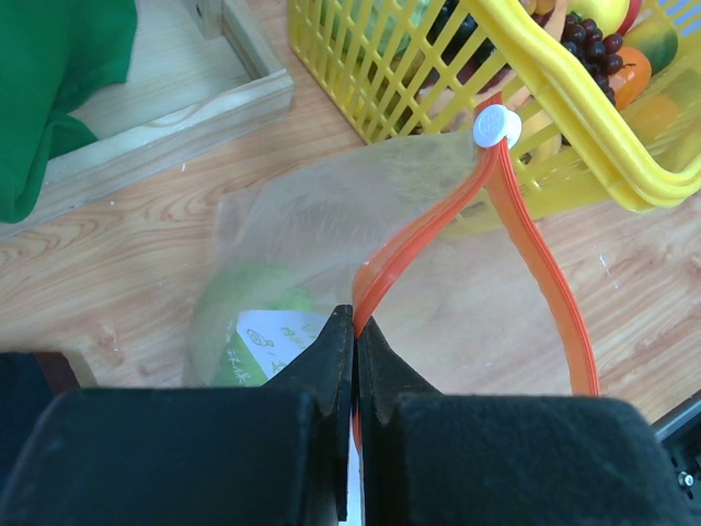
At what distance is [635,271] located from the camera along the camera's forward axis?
1.606ft

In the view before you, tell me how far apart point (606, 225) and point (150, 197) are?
0.48 m

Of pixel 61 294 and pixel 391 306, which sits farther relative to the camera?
pixel 391 306

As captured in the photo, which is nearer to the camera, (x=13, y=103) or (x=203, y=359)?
(x=13, y=103)

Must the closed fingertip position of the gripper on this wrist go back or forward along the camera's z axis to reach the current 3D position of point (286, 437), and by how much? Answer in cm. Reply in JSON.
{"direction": "back", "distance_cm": 11.5}

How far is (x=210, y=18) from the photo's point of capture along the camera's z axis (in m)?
0.38

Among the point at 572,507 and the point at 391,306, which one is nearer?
the point at 572,507

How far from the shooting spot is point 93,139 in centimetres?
34.0

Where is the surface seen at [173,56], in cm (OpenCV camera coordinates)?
(-16.7, -19.1, 38.5)

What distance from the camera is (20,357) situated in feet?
0.96

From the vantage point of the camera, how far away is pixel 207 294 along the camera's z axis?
35.1 cm

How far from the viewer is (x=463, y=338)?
1.357ft

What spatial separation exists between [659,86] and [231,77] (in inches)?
16.54

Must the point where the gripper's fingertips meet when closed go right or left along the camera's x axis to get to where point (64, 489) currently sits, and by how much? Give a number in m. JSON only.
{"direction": "left", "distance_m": 0.020}

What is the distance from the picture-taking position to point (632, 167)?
0.625ft

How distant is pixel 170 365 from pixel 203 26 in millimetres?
301

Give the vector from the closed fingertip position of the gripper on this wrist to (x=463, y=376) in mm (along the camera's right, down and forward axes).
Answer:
(102, 86, 257)

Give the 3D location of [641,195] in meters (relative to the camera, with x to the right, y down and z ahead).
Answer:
(0.133, -0.033, 0.198)

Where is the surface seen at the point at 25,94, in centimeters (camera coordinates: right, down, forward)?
(-20.4, -10.6, 26.0)

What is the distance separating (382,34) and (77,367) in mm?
331

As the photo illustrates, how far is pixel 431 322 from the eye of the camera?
0.41 m

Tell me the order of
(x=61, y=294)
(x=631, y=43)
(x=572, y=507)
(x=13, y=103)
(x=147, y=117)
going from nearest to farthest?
(x=572, y=507), (x=13, y=103), (x=61, y=294), (x=147, y=117), (x=631, y=43)

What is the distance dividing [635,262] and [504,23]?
41.3 centimetres

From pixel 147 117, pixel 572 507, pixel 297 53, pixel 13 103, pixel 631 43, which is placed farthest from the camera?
pixel 631 43

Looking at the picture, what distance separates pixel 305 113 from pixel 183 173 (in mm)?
129

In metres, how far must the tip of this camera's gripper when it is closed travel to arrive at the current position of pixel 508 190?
0.07

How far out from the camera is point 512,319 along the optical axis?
1.418ft
